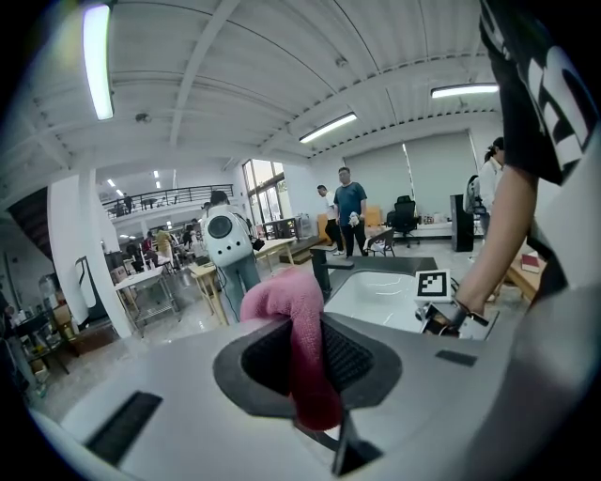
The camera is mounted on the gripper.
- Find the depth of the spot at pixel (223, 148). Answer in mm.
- 2323 mm.
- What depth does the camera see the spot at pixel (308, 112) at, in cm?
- Roughly 198.0 cm from the viewpoint.
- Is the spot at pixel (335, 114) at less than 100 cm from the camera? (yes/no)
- No.
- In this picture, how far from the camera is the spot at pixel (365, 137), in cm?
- 298.8 cm from the camera.
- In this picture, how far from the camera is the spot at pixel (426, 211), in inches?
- Close to 111.0 in.
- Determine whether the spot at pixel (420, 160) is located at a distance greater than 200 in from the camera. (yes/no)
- No.
